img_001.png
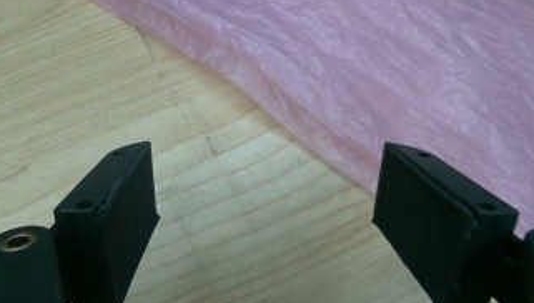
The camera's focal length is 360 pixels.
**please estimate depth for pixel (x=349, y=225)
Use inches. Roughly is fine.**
Approximately 5 in

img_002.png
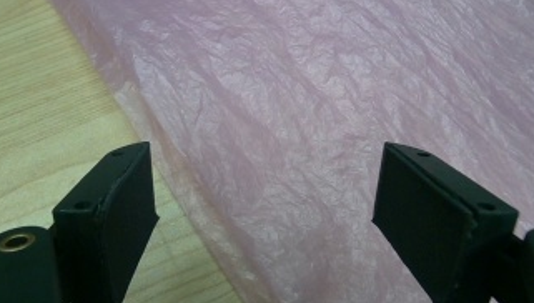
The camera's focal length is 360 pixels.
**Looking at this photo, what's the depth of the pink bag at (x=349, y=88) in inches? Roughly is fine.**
Approximately 6 in

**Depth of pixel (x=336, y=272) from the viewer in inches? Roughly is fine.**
Approximately 5 in

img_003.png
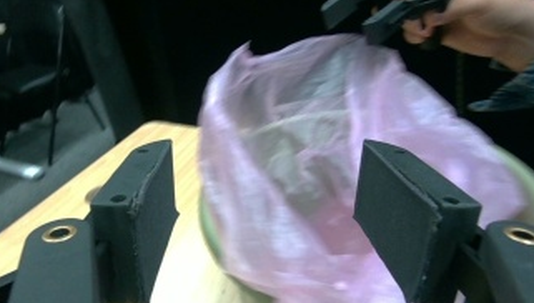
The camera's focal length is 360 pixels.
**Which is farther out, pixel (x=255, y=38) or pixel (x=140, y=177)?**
Pixel (x=255, y=38)

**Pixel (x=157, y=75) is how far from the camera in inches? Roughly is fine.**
Approximately 63 in

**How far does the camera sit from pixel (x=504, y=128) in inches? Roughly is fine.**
Approximately 47 in

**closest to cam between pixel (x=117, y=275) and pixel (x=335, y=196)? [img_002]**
Pixel (x=117, y=275)

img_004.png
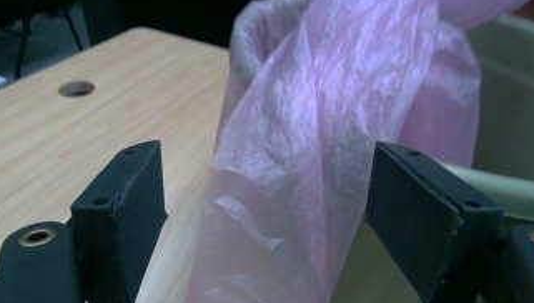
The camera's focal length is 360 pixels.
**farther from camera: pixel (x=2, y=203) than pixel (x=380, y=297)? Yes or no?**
Yes

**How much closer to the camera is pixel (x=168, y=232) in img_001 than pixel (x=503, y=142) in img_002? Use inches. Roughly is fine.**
1 in

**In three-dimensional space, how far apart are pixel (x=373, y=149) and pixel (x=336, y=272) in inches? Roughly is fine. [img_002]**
Approximately 2 in

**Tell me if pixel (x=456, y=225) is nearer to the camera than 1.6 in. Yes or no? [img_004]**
No

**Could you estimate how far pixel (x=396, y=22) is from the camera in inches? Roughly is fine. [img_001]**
Approximately 7 in

